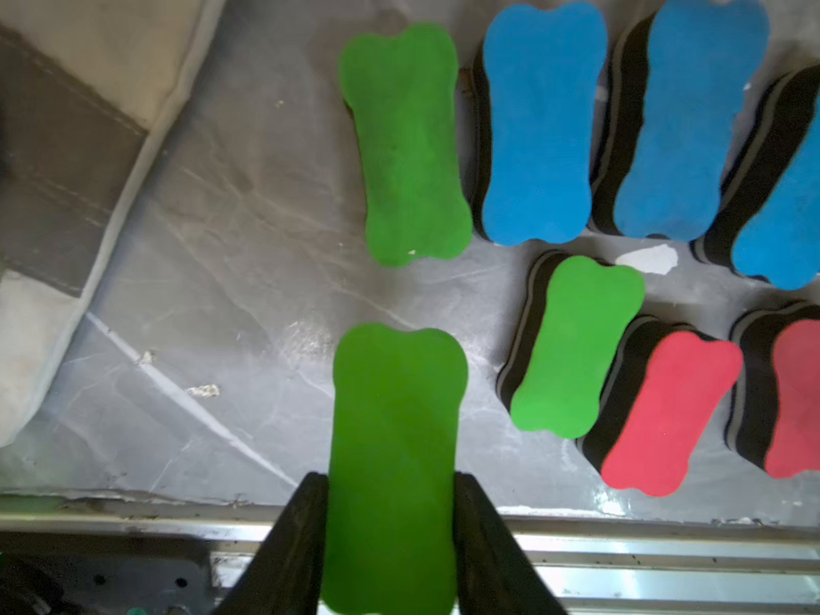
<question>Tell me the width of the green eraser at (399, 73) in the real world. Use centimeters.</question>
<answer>approx. 3.2 cm</answer>
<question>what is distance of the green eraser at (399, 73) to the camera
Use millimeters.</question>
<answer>approx. 111 mm</answer>
